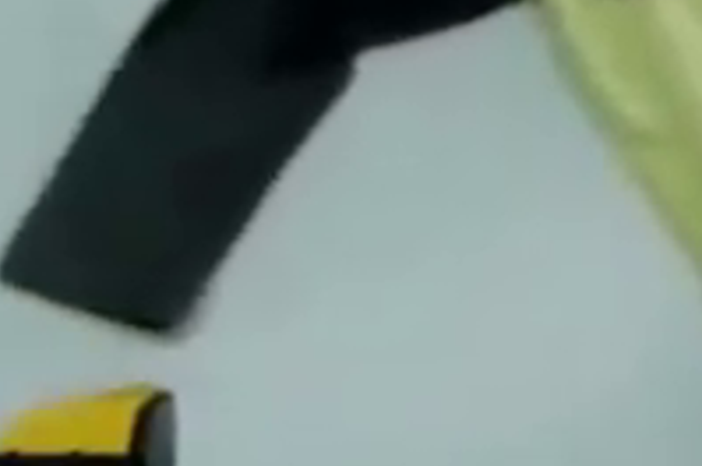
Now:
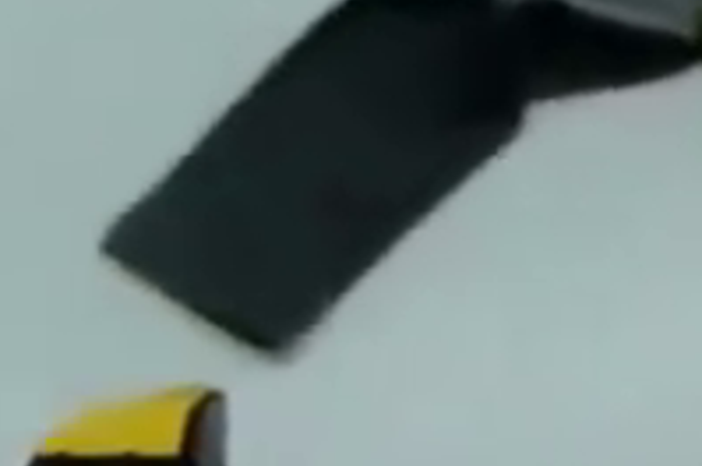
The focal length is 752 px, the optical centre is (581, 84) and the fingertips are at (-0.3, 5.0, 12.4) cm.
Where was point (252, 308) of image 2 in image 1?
[142, 297]
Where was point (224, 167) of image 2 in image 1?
[94, 166]
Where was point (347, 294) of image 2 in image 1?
[218, 269]
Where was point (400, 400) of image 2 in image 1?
[267, 365]
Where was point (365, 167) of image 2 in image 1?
[215, 148]
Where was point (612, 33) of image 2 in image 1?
out of view
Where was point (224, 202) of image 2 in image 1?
[98, 201]
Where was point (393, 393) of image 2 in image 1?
[260, 359]
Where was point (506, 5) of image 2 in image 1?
out of view
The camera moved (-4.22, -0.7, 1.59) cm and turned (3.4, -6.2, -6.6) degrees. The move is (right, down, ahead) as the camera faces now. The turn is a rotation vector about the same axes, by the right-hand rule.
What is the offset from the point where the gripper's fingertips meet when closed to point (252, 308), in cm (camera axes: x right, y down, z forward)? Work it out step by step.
In image 1: (142, 297)
Lens distortion: too large to triangulate
Depth by eye: about 22.0 cm
Right of the camera: about -10.7 cm
Down from the camera: about 7.3 cm
Offset = (right, down, depth) - fingertips = (-10.7, 7.3, 22.0) - (-0.3, 5.0, 12.4) = (-10.4, 2.3, 9.6) cm
Between the fingers? no
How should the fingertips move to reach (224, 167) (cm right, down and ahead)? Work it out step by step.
In image 1: (94, 166)
Lens distortion: too large to triangulate
Depth by eye: about 26.0 cm
Right of the camera: about -13.5 cm
Down from the camera: about 3.2 cm
Offset = (right, down, depth) - fingertips = (-13.5, 3.2, 26.0) - (-0.3, 5.0, 12.4) = (-13.2, -1.8, 13.6) cm
Between the fingers? no
